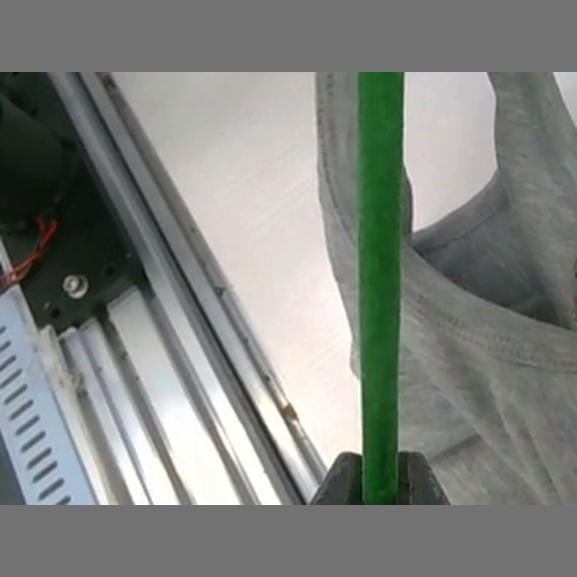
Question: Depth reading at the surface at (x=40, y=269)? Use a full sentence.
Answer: In this image, the depth of the surface at (x=40, y=269) is roughly 47 cm.

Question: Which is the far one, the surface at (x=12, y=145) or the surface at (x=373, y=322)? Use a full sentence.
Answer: Of the surface at (x=12, y=145) and the surface at (x=373, y=322), the camera is farther from the surface at (x=12, y=145).

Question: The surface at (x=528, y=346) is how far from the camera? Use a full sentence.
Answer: The image puts the surface at (x=528, y=346) at a depth of 25 cm.

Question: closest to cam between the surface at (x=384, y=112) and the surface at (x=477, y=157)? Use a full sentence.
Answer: When the surface at (x=384, y=112) and the surface at (x=477, y=157) are compared by distance to the camera, the closer is the surface at (x=384, y=112).

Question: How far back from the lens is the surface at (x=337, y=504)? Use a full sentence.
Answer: From the viewpoint of this photo, the surface at (x=337, y=504) is 11 cm away.

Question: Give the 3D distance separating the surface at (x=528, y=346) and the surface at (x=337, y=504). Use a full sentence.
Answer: The distance from the surface at (x=528, y=346) to the surface at (x=337, y=504) is 16 cm.

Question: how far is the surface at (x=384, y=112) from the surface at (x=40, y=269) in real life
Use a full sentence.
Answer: Going straight from the surface at (x=40, y=269) to the surface at (x=384, y=112) covers 41 cm.

